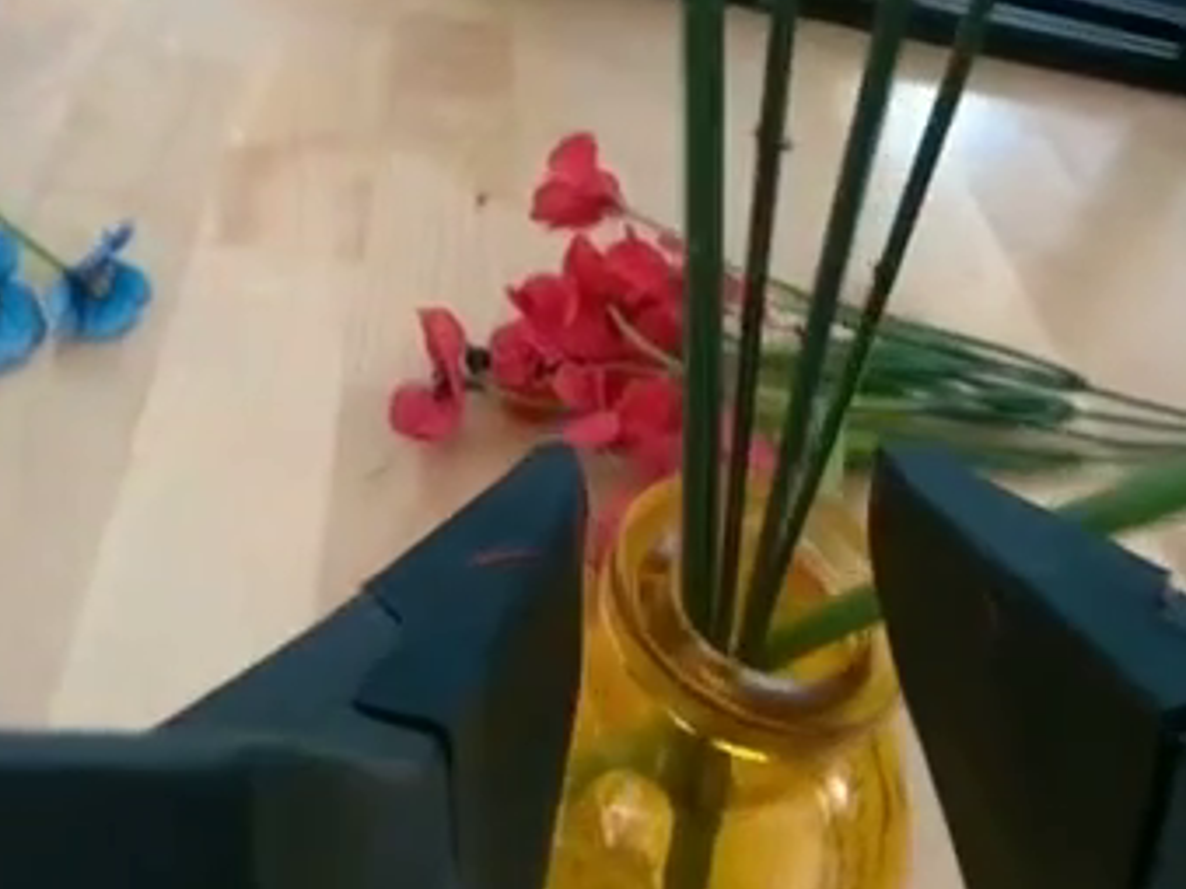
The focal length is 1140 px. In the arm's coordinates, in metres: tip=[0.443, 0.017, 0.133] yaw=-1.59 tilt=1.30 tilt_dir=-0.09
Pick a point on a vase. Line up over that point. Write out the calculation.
Vase: pixel (795, 729)
Spot straight below the gripper: (673, 660)
Offset right in the image ≈ 0.013 m
Offset up in the image ≈ -0.006 m
Image right, in the arm's axes = (cos(yaw), sin(yaw)) = (cos(-1.59), sin(-1.59)) = (-0.019, -1.000)
Image up, in the arm's axes = (-sin(yaw), cos(yaw)) = (1.000, -0.019)
Move = offset right × image right + offset up × image up = 0.013 × (-0.019, -1.000) + (-0.006) × (1.000, -0.019) = (-0.006, -0.013) m
Goal = tip + move = (0.443, 0.017) + (-0.006, -0.013) = (0.437, 0.004) m
Length of the move = √((-0.006)² + (-0.013)²) = 0.014 m
Lined up already (within 0.02 m)? 0.014 < 0.02, so yes
